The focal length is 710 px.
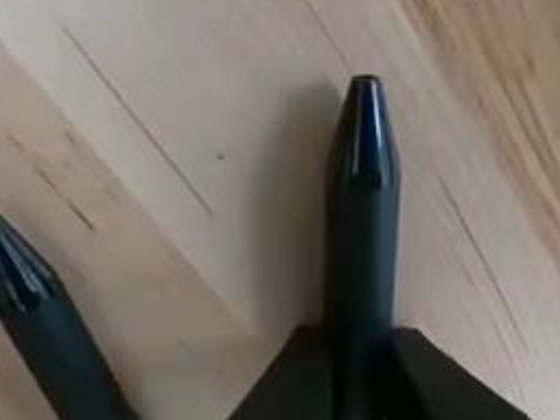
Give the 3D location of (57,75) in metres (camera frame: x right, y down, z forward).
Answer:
(-0.028, -0.017, 0.091)

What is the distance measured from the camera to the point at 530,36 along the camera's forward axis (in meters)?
0.092

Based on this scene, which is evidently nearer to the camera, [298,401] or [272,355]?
[298,401]

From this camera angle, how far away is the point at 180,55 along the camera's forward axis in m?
0.090

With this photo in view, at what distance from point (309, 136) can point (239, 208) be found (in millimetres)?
14

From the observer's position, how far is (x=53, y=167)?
95 mm

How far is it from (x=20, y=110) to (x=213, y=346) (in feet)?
0.138

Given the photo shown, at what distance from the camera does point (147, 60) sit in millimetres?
90

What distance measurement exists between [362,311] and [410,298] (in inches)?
0.49

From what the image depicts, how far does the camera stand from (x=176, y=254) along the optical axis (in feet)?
0.327

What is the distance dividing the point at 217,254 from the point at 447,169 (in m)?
0.034

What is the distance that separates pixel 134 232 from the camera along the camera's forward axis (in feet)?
0.323

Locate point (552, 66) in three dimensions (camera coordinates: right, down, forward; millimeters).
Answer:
(36, -19, 93)

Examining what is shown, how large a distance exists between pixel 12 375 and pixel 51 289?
0.060 feet

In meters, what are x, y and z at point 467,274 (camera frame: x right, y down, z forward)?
(0.028, 0.010, 0.104)

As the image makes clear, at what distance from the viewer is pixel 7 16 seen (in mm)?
88

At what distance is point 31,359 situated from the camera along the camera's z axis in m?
0.100

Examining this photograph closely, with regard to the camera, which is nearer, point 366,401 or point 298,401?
point 298,401

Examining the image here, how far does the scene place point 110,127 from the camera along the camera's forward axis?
0.306 ft
